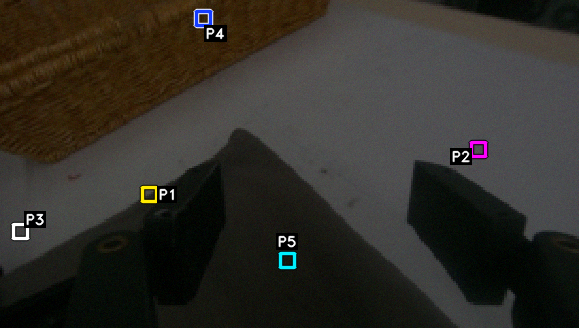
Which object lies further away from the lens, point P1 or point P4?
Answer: point P4
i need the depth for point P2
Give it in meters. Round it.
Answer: ~0.19 m
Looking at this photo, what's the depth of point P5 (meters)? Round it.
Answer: ~0.16 m
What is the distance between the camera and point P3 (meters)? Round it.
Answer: ~0.22 m
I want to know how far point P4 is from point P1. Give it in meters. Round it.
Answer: ~0.16 m
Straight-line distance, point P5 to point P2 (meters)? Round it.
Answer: ~0.14 m
